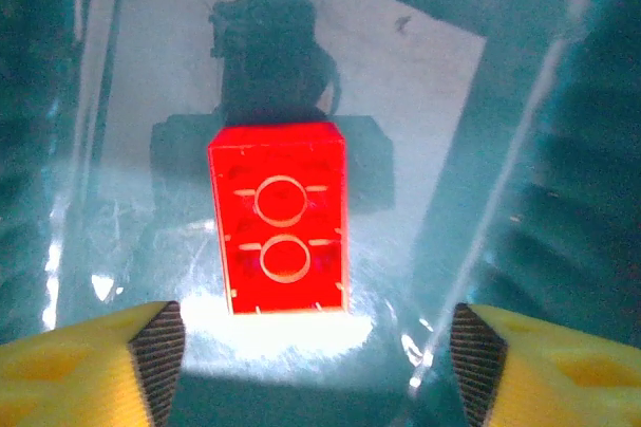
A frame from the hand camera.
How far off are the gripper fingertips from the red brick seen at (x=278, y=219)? 0.026 m
